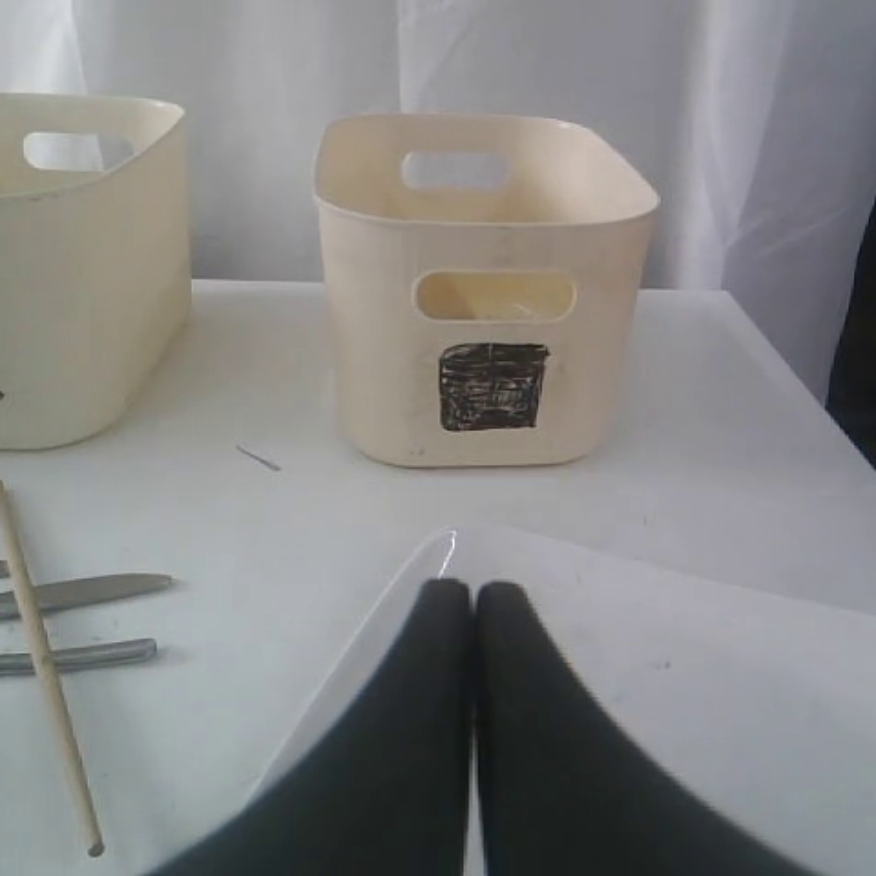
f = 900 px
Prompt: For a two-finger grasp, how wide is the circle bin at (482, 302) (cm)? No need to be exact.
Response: 14 centimetres.

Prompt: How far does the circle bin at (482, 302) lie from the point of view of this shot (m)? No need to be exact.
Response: 0.63 metres.

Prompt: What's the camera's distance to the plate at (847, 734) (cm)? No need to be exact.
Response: 32 centimetres.

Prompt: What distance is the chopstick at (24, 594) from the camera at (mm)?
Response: 369 millimetres.

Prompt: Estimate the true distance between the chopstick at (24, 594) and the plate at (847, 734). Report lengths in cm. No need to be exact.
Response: 32 centimetres.

